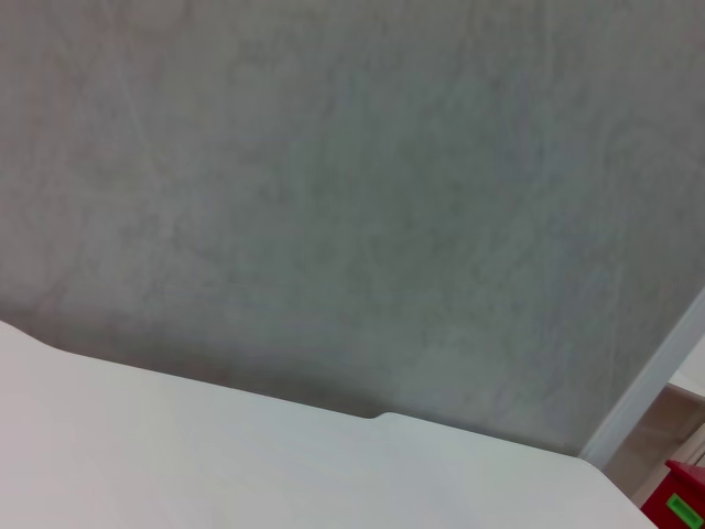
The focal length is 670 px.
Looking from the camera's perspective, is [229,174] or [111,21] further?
[229,174]

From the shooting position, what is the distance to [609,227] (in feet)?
2.31

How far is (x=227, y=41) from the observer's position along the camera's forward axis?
44.0 centimetres

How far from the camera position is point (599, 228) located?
70.1cm

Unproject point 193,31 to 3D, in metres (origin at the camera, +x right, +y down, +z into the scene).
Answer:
(-0.096, -0.149, 0.427)

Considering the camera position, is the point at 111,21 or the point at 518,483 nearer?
the point at 111,21

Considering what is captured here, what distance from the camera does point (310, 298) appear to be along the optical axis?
1.952 ft

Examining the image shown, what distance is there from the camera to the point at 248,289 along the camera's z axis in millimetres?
560

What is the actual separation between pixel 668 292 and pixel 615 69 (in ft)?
1.06

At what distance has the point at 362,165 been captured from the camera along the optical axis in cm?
54.3

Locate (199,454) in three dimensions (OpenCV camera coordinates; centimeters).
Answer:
(-10.1, 13.0, 46.8)

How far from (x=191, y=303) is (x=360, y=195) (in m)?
0.17

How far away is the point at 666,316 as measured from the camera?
82.7 cm

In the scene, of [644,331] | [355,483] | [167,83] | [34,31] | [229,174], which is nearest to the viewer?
[34,31]

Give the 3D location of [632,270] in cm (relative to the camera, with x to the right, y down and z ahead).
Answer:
(32.2, 0.3, 75.8)

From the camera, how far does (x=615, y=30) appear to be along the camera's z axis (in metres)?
0.57

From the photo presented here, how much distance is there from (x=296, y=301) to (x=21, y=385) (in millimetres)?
233

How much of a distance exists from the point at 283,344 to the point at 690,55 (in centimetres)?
45.9

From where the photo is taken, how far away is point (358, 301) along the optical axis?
0.62 metres

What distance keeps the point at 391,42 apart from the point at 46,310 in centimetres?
31.9

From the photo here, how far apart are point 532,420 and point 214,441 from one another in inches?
18.72

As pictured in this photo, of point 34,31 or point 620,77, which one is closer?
point 34,31

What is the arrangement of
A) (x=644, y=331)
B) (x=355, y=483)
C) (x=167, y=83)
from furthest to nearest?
1. (x=644, y=331)
2. (x=355, y=483)
3. (x=167, y=83)
